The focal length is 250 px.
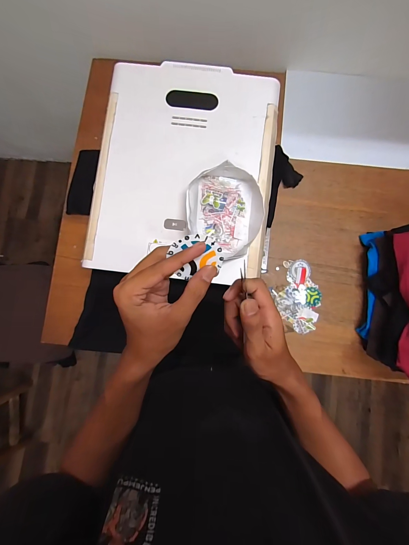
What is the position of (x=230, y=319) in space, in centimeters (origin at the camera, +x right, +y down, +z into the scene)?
(3.2, 5.7, 30.7)

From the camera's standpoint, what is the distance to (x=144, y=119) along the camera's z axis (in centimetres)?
59.6

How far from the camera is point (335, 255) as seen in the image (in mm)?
730

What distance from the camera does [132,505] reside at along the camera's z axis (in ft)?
0.758

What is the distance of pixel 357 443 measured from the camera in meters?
1.407

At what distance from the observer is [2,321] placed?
53.09 inches

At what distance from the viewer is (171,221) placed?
0.574 m

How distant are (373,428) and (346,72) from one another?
170.7 cm

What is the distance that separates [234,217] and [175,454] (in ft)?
1.479

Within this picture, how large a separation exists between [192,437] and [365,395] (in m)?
1.454

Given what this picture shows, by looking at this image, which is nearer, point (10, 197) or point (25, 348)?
point (25, 348)

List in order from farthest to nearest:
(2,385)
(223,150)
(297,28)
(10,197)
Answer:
1. (10,197)
2. (2,385)
3. (297,28)
4. (223,150)

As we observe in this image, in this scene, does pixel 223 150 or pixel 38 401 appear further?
pixel 38 401

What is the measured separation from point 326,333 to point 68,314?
71.2cm

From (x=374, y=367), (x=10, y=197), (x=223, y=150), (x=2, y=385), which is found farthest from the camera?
(x=10, y=197)

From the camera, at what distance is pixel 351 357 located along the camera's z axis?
70.0 centimetres

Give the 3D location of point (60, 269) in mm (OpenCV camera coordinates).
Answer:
(-407, -8, 713)

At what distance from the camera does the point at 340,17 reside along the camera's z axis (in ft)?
2.435

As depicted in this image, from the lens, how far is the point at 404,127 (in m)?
0.777

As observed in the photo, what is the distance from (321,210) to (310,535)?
69.3 cm

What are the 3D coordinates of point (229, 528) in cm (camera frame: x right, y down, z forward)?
(3.4, 34.7, 34.3)

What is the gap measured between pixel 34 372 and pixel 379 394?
1983 mm

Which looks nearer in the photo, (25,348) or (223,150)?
(223,150)
